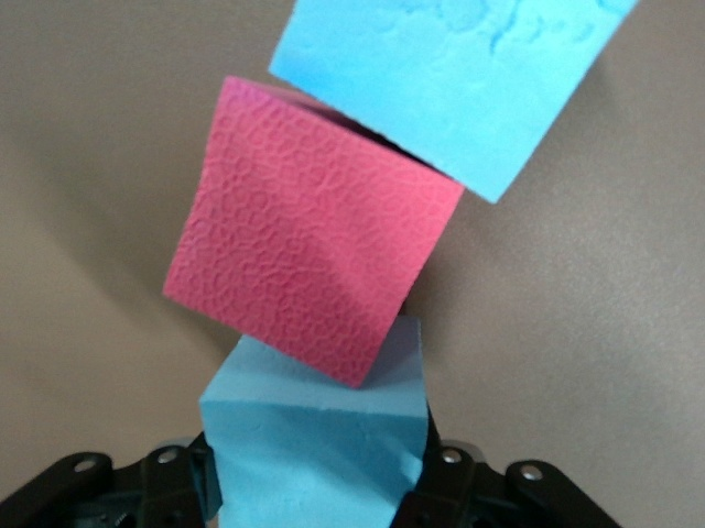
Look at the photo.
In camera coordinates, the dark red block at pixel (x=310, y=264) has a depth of 10.4 centimetres.
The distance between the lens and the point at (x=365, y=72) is 9.1 centimetres.
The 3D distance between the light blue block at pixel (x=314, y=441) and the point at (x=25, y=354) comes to 18.3 centimetres.
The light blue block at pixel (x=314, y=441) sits 11.6 centimetres from the camera.
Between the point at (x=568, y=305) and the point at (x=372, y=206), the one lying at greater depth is the point at (x=568, y=305).
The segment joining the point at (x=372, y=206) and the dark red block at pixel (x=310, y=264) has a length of 2.1 centimetres.
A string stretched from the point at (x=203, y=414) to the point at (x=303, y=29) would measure 9.9 centimetres.
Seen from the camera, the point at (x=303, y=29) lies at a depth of 9.0 centimetres.
